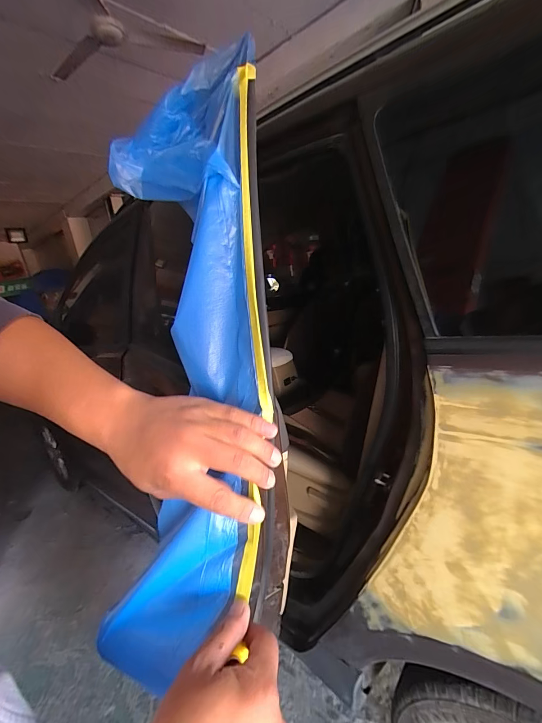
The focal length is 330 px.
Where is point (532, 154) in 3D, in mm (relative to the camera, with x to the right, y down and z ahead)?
(785, -623, 998)

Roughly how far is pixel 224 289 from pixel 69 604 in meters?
1.92

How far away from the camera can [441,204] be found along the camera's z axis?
43.53 inches

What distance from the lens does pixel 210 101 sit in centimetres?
42.8

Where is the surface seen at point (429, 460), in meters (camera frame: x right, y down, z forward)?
(0.257, 0.161, 0.539)

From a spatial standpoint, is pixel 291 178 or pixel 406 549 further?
pixel 291 178

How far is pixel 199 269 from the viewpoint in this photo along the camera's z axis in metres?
0.38

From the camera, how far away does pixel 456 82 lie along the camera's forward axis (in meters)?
0.68

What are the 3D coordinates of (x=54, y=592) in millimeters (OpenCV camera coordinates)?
(-1064, 1137, 1635)

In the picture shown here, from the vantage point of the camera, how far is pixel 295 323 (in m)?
2.28

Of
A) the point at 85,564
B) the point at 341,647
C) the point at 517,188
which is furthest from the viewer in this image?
the point at 85,564

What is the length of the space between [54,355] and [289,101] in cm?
84.3

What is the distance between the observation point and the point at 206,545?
0.32m

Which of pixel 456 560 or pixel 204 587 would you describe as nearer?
pixel 204 587

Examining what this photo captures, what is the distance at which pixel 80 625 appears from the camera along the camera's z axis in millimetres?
1439

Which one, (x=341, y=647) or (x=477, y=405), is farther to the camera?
(x=341, y=647)

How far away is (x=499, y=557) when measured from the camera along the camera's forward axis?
0.47 meters

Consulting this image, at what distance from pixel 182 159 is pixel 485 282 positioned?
51.50 inches

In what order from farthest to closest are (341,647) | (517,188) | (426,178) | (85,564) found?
(85,564) > (517,188) > (426,178) > (341,647)

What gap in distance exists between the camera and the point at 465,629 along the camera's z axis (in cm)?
51.5

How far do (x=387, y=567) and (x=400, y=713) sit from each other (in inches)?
15.99

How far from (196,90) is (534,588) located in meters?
0.80

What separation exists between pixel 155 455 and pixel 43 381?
0.14 meters
